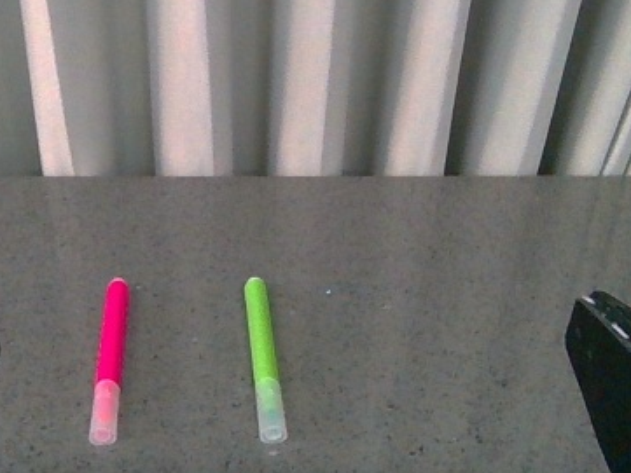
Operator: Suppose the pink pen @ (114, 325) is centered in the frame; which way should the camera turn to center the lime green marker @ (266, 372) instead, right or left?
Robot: Right
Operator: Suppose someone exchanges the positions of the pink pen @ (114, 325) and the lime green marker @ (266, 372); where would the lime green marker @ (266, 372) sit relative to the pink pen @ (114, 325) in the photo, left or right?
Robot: Left
